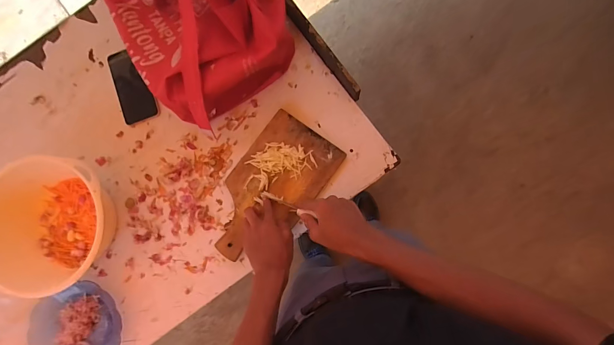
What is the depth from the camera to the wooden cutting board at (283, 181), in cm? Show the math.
Edge pixels: (314, 131), (221, 254)
True size across the line of sight ~ 30.4 cm
Apparent size = sqrt((314 - 221)**2 + (254 - 131)**2) = 154 px
Focal length ~ 310 px
Distance = focal length * true size / apparent size = 310 * 30.4 / 154 = 61.2 cm
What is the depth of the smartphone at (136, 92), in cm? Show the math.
Edge pixels: (120, 50), (143, 120)
True size across the line of sight ~ 15.9 cm
Apparent size = sqrt((143 - 120)**2 + (120 - 50)**2) = 74 px
Distance = focal length * true size / apparent size = 310 * 15.9 / 74 = 66.6 cm
